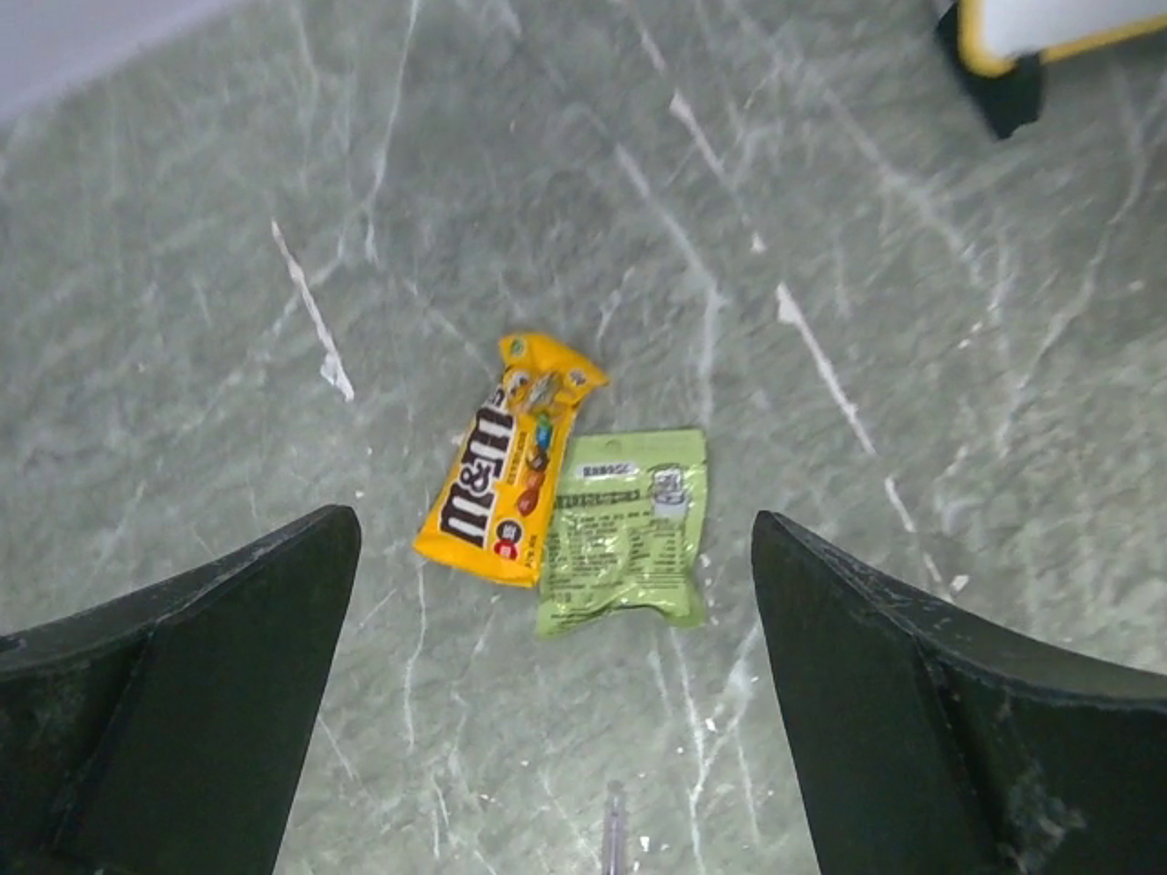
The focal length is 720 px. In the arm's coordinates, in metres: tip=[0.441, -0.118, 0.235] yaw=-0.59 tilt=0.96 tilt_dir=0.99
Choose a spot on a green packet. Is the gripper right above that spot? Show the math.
Green packet: at (629, 500)
Going straight down, the gripper lands at: (603, 519)
Offset right in the picture ≈ 0.013 m
Offset up in the picture ≈ 0.009 m
Picture right, in the arm's axes = (cos(yaw), sin(yaw)) = (cos(-0.59), sin(-0.59)) = (0.831, -0.556)
Picture up, in the arm's axes = (-sin(yaw), cos(yaw)) = (0.556, 0.831)
Move = offset right × picture right + offset up × picture up = 0.013 × (0.831, -0.556) + 0.009 × (0.556, 0.831) = (0.016, 0.000) m
Target = tip + move = (0.441, -0.118) + (0.016, 0.000) = (0.457, -0.118) m
Distance to move = √(0.016² + 0.000²) = 0.016 m
Lined up (within 0.02 m)? 0.016 < 0.02, so yes
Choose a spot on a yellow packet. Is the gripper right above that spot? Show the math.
Yellow packet: at (487, 524)
Going straight down, the gripper lands at: (603, 519)
Offset right in the picture ≈ -0.056 m
Offset up in the picture ≈ -0.003 m
Picture right, in the arm's axes = (cos(yaw), sin(yaw)) = (cos(-0.59), sin(-0.59)) = (0.831, -0.556)
Picture up, in the arm's axes = (-sin(yaw), cos(yaw)) = (0.556, 0.831)
Move = offset right × picture right + offset up × picture up = -0.056 × (0.831, -0.556) + (-0.003) × (0.556, 0.831) = (-0.048, 0.029) m
Target = tip + move = (0.441, -0.118) + (-0.048, 0.029) = (0.393, -0.089) m
Distance to move = √((-0.048)² + 0.029²) = 0.056 m
Lined up (within 0.02 m)? 0.056 ≥ 0.02, so no
